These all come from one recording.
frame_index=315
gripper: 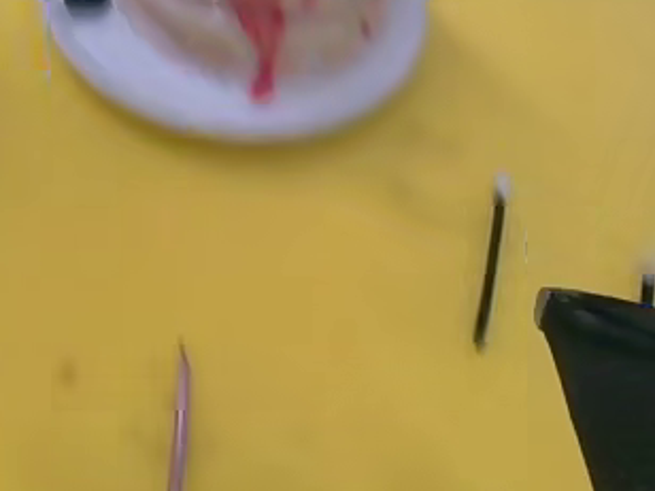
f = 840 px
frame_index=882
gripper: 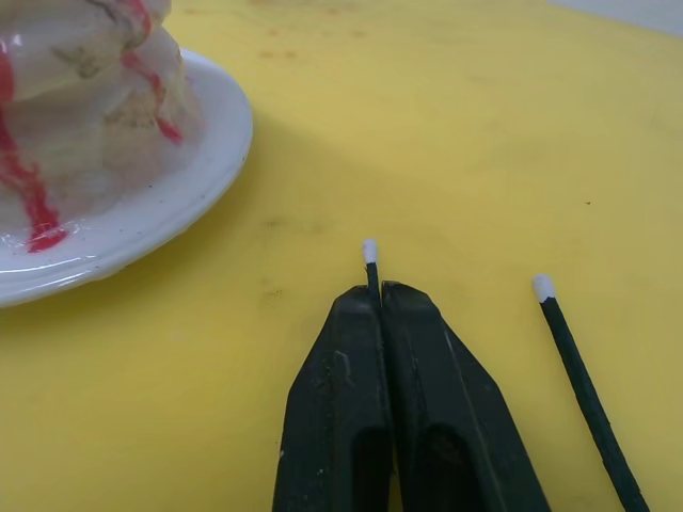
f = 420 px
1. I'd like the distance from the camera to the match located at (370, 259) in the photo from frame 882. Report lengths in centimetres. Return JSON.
{"answer_cm": 10.8}
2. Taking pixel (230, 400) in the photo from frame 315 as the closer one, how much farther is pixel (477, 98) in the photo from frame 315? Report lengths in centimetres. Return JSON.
{"answer_cm": 7.1}
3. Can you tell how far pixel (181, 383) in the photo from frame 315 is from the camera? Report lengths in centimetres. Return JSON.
{"answer_cm": 19.8}
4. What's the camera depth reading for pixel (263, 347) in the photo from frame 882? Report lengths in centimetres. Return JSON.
{"answer_cm": 9.4}
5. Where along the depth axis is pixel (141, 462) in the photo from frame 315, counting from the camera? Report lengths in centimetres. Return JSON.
{"answer_cm": 18.7}
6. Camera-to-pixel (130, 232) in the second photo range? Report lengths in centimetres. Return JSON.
{"answer_cm": 9.6}
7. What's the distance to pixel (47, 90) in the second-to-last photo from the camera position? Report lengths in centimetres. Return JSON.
{"answer_cm": 23.3}
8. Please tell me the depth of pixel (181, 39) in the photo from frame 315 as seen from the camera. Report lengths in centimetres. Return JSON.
{"answer_cm": 22.7}
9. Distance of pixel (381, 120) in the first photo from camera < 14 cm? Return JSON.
{"answer": false}
